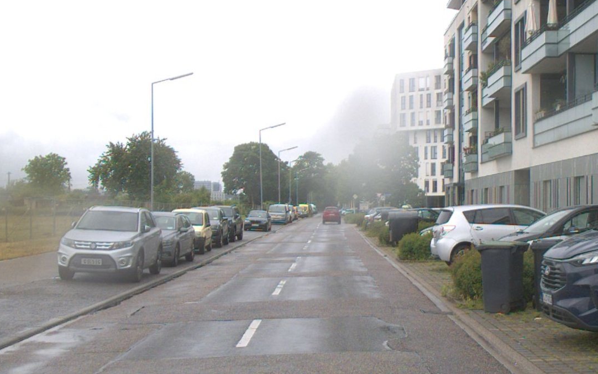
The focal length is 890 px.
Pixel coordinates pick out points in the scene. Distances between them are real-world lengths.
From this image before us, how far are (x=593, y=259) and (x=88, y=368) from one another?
5604 mm

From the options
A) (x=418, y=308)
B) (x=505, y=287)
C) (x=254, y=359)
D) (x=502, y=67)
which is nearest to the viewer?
(x=254, y=359)

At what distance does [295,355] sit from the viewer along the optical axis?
9.86 metres

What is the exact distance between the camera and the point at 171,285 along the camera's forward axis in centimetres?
2062

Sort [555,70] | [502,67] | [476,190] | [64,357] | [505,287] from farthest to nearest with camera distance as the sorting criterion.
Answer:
[476,190] → [502,67] → [555,70] → [505,287] → [64,357]

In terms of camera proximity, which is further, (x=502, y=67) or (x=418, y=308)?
(x=502, y=67)

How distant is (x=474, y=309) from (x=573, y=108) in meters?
24.9

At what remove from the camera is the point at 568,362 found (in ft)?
30.3

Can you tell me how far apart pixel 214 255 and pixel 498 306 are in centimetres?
2061

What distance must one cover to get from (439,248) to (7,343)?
13055 millimetres

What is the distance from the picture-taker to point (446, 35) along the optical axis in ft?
254

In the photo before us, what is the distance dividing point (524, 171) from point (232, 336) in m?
39.6

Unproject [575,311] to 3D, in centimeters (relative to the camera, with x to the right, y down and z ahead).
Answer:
(304, 130, 965)

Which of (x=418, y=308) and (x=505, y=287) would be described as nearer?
(x=505, y=287)

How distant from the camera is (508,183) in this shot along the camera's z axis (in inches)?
1995

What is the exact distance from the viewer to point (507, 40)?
180 ft

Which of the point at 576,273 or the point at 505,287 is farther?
the point at 505,287

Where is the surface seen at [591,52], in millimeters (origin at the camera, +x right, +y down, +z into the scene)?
(12616, -5519, 37998)

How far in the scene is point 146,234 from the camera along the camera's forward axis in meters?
21.3

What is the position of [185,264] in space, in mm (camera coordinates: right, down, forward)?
(-3612, 2355, 28704)

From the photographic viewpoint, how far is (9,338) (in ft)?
38.9

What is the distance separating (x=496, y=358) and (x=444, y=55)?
70173mm

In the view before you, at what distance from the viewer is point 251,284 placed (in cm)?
1987
